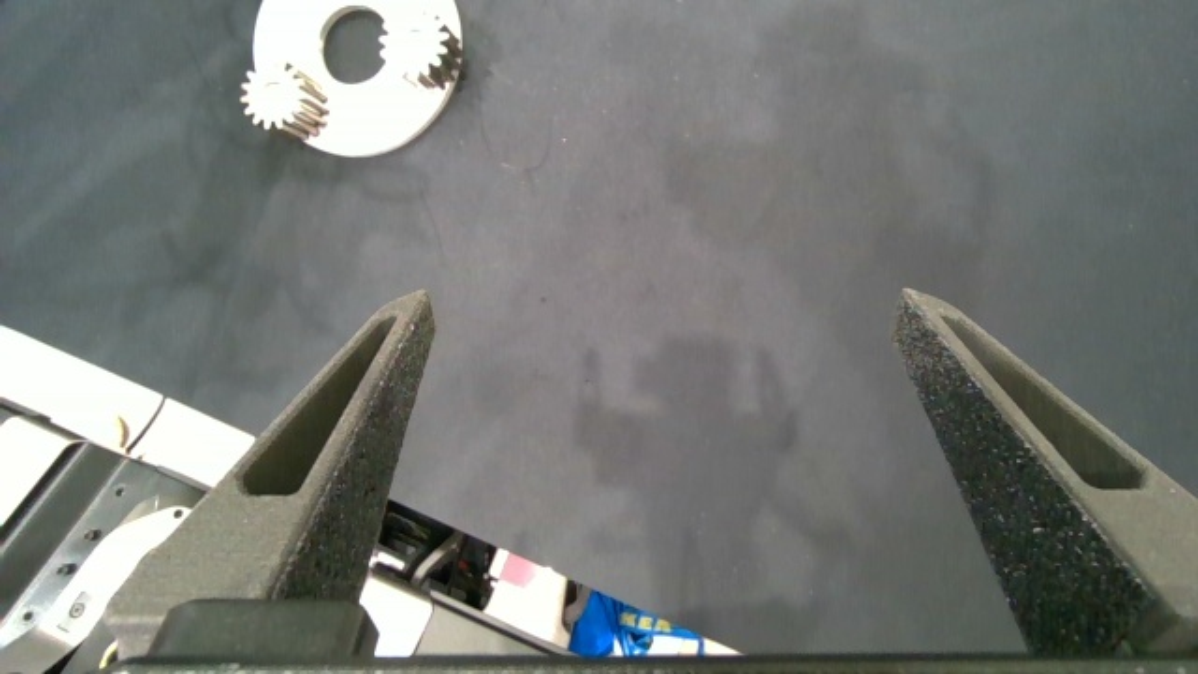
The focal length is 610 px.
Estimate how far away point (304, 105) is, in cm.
38.1
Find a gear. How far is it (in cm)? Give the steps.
Location: (285, 102)
Endpoints: (242, 86), (326, 112)
Size in pixels = sqrt((326 - 242)**2 + (112 - 86)**2) = 88 px
Real size ~ 5.5 cm
Depth = focal length * real size / size in pixels = 610 * 5.5 / 88 = 38.1 cm
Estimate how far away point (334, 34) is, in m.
0.393
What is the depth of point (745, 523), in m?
0.371
